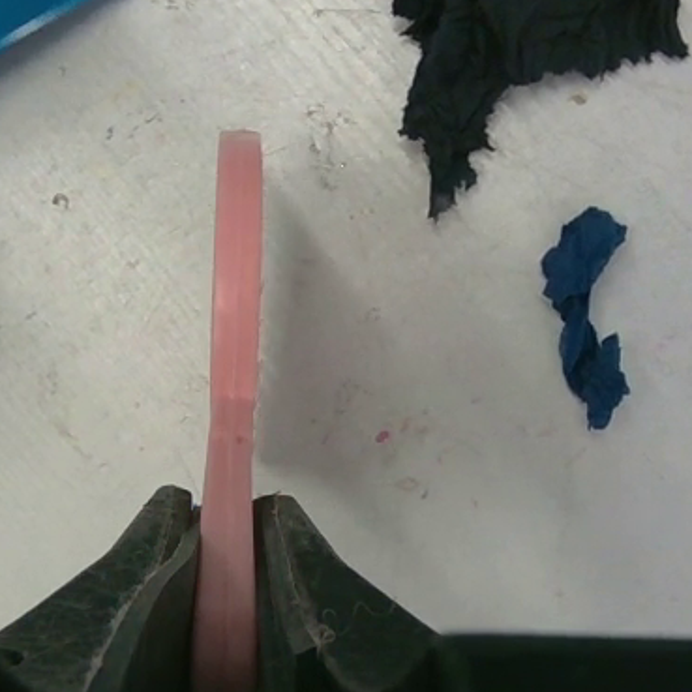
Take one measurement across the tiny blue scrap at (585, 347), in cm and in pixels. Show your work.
Physical span: about 6.9 cm
Opposite edges: (582, 212), (587, 421)
Span in pixels = sqrt((587 - 582)^2 + (421 - 212)^2) = 209 px
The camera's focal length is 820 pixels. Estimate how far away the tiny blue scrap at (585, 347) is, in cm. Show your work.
Distance from the camera = focal length * physical span / span in pixels = 820 * 6.9 / 209 = 27.1 cm
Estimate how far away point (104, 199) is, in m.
0.303
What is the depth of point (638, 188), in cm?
26.8
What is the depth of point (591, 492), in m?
0.289
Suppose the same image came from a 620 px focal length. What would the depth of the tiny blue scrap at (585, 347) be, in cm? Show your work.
Distance from the camera = focal length * physical span / span in pixels = 620 * 6.9 / 209 = 20.5 cm
